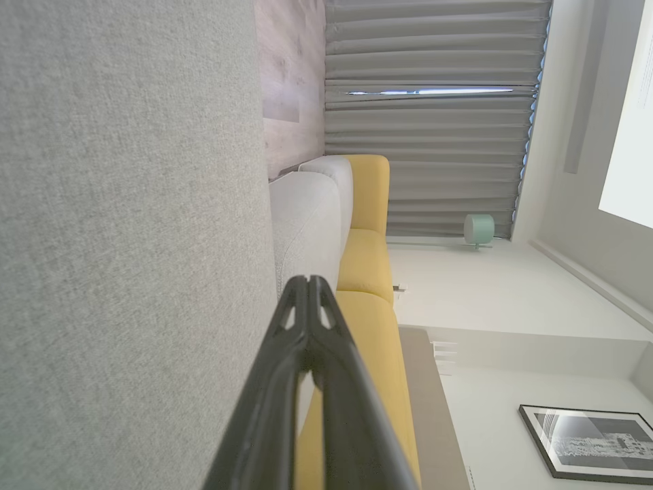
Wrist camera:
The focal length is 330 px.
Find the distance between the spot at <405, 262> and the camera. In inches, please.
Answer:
Roughly 118.2 inches from the viewpoint.
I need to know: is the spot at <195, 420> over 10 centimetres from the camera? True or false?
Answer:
true
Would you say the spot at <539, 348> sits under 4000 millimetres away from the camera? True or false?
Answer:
true
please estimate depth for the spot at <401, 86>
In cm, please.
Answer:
It's 333.5 centimetres away.
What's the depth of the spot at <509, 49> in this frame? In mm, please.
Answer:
Its depth is about 3152 millimetres.
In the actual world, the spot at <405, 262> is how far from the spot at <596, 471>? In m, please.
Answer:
It comes to 1.877 metres.
